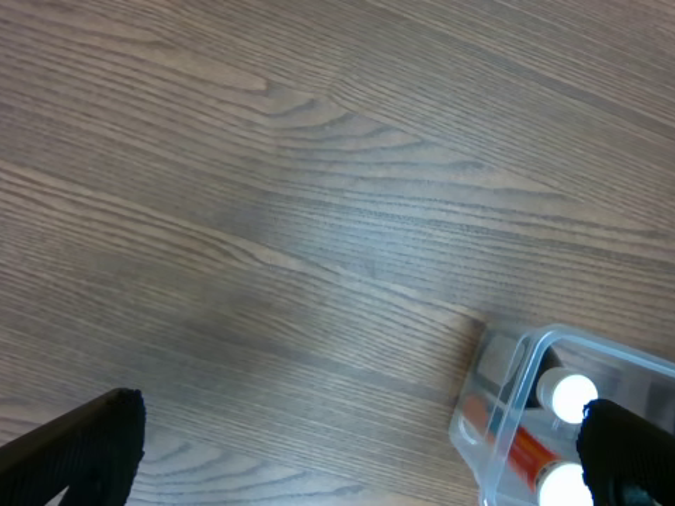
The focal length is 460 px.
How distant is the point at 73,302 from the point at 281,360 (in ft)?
0.52

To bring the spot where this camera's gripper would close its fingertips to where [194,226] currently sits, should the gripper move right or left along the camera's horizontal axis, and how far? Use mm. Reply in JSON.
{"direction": "left", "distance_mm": 111}

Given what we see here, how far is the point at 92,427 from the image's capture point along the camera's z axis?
80 millimetres

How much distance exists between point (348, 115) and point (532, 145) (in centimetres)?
15.9

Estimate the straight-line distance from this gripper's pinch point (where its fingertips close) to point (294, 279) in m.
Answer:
0.27

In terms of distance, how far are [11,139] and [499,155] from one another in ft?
1.22

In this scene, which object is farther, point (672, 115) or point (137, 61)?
point (672, 115)

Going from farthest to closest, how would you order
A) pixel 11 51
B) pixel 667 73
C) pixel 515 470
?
pixel 667 73 > pixel 11 51 > pixel 515 470

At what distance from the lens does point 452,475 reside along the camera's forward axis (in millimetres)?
377

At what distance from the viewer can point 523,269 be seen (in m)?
0.38

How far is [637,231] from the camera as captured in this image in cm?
39.2

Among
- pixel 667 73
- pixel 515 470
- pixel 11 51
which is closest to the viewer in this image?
pixel 515 470

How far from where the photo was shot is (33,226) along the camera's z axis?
339mm

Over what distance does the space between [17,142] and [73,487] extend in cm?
33.9

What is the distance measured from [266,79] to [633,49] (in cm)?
32.3

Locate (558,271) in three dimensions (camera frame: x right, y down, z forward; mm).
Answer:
(191, 16, 384)

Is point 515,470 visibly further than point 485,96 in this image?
No

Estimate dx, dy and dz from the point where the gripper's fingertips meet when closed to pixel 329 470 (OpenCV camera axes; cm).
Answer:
(-1.0, 14.0, 27.0)

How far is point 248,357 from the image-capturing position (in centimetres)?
35.7

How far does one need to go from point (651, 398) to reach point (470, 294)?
0.20 meters

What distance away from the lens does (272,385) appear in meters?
0.36

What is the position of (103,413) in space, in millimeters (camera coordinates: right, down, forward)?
(-42, 29, 83)

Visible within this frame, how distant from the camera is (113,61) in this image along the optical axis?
0.34m

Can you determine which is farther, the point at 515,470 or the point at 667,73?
the point at 667,73

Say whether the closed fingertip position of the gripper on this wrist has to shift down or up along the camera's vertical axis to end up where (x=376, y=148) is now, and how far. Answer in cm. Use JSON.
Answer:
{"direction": "up", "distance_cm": 11.8}

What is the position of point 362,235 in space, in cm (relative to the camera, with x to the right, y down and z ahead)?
(2.0, -1.4, 36.5)

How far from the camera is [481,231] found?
1.233 ft
